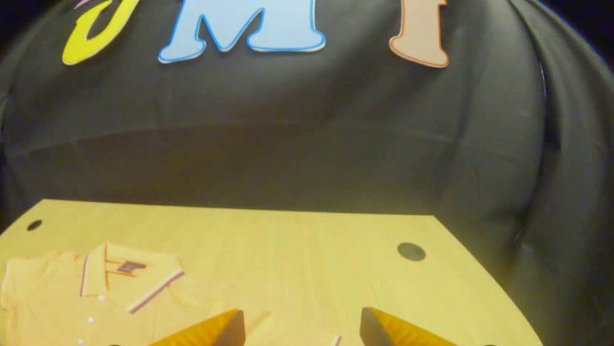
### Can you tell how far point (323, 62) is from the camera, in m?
about 0.414 metres

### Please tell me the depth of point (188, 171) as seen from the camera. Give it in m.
about 0.450 metres

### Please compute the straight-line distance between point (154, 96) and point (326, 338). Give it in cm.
about 55.6 centimetres

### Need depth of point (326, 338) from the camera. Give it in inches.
about 7.2 inches

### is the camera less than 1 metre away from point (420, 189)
yes

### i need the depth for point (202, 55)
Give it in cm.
about 38.7 centimetres

